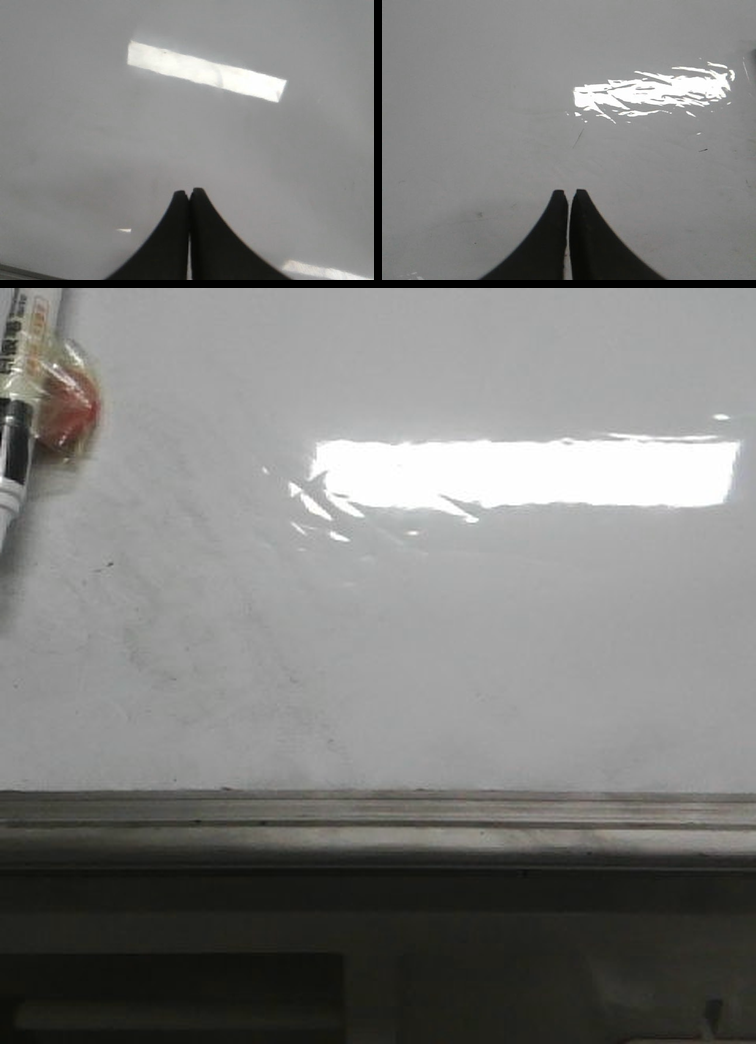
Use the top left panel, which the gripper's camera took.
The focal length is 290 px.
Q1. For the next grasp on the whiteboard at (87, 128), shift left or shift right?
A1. That's left.

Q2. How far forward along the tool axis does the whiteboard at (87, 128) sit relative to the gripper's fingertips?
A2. 3.4 in from the fingertips.

